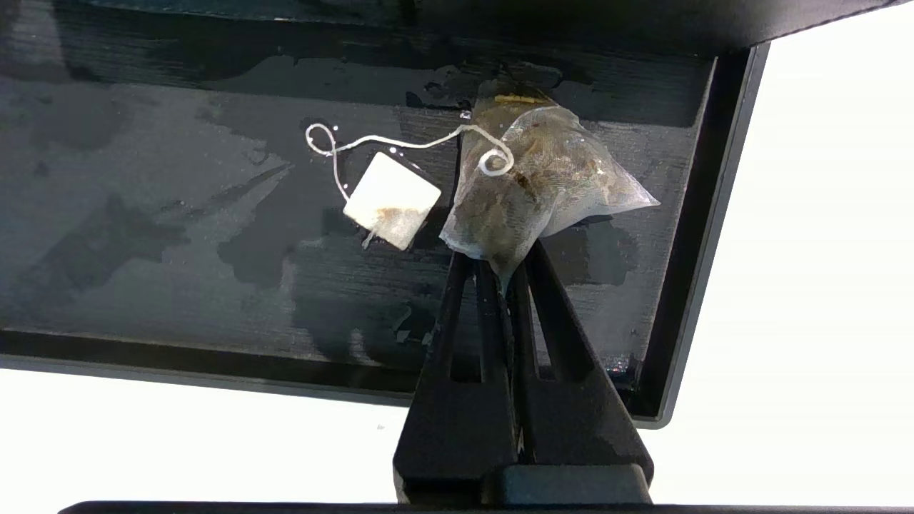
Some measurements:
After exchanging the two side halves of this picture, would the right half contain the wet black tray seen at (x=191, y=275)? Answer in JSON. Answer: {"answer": "yes"}
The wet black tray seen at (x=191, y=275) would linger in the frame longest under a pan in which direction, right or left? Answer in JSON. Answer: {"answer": "left"}
